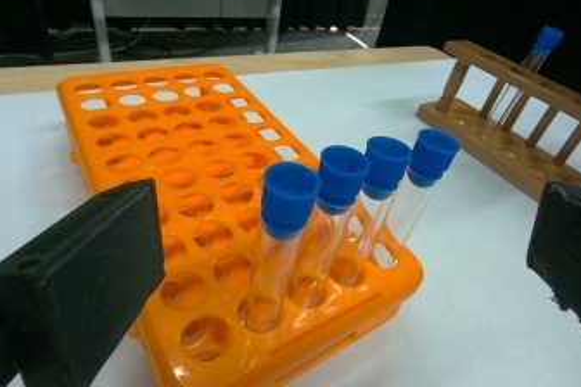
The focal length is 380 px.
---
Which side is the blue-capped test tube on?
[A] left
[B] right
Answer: [B] right
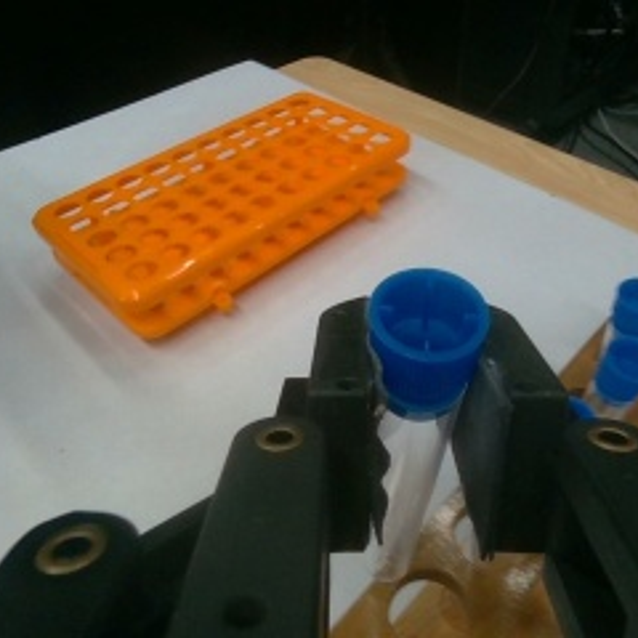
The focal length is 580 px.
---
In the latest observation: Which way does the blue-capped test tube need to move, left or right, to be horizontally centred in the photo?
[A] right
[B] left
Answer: [B] left
